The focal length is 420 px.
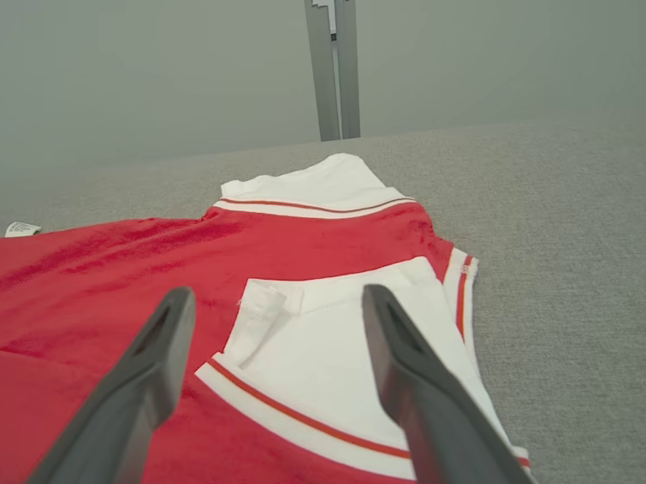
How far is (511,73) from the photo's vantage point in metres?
0.754

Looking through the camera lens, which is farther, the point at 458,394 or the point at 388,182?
the point at 388,182

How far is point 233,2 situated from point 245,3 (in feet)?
0.070

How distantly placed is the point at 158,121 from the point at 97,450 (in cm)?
84.6

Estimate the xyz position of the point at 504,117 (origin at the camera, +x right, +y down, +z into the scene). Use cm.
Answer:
(31.2, -21.5, 79.4)

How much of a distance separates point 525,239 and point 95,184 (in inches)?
17.60

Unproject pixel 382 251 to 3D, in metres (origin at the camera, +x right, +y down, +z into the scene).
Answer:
(0.039, 0.007, 0.293)

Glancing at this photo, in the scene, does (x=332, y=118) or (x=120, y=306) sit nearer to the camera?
(x=120, y=306)

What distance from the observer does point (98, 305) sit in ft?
0.928

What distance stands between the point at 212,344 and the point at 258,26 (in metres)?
0.632

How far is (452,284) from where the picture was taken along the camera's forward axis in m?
0.263

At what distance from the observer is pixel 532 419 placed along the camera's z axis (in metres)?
0.208

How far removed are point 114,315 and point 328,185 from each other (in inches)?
8.40

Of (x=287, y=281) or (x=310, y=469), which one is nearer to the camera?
(x=310, y=469)

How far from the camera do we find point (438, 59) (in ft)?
2.443

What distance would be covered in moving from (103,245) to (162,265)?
73 millimetres

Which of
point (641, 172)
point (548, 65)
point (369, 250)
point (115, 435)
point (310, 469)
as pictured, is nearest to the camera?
point (115, 435)

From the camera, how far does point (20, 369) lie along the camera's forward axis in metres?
0.237

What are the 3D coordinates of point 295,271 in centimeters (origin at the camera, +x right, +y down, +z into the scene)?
(-1.9, 2.0, 28.8)

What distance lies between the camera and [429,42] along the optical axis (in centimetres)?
73.0

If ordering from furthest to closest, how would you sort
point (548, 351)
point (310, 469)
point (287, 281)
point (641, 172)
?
point (641, 172)
point (287, 281)
point (548, 351)
point (310, 469)

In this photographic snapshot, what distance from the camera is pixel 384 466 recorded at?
0.183m

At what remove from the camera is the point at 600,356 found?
23.0 cm
